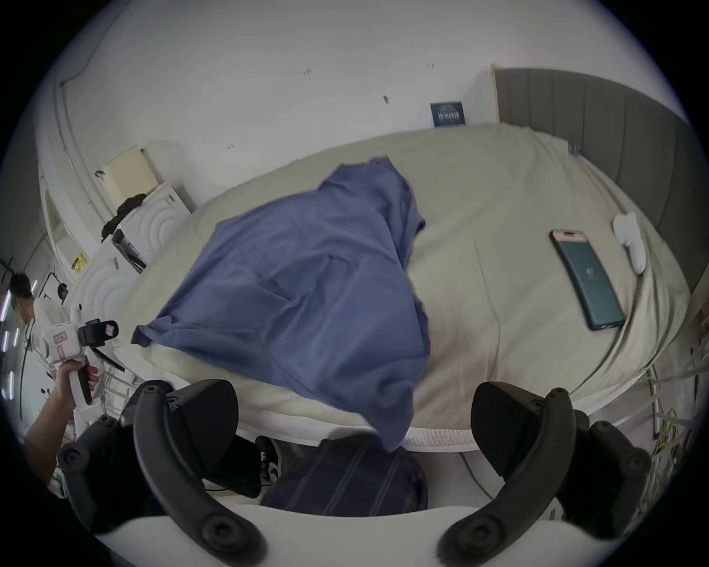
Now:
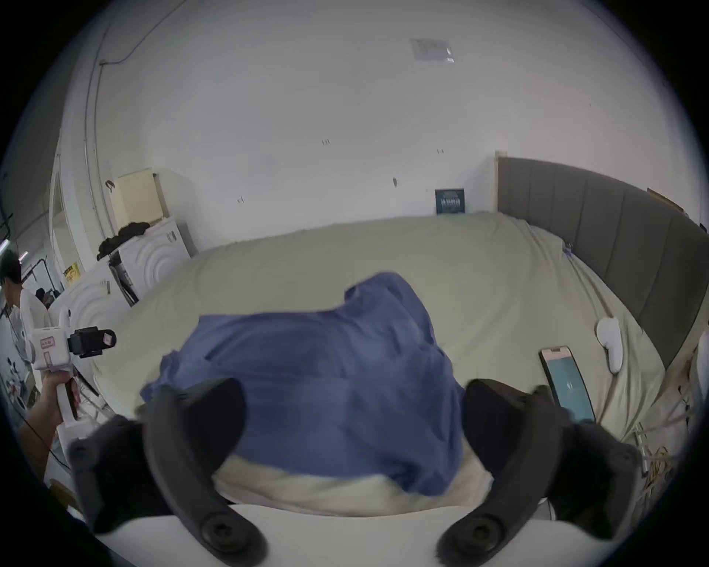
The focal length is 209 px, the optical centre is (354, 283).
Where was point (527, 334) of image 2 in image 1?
[535, 217]
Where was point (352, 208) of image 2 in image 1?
[345, 130]
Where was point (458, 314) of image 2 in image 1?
[454, 197]
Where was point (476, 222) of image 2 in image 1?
[477, 130]
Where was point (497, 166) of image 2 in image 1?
[494, 79]
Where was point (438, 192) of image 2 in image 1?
[433, 106]
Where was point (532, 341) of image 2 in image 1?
[540, 225]
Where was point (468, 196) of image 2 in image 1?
[467, 109]
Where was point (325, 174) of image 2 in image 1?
[311, 102]
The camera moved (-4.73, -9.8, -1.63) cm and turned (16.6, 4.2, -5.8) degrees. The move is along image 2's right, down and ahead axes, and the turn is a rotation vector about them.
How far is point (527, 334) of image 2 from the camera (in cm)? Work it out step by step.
Same point in image 1: (535, 217)
Lens distortion: too large to triangulate
Depth ≈ 30.2 cm
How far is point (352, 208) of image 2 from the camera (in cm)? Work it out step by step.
Same point in image 1: (345, 130)
Lens distortion: too large to triangulate
Depth ≈ 115.7 cm
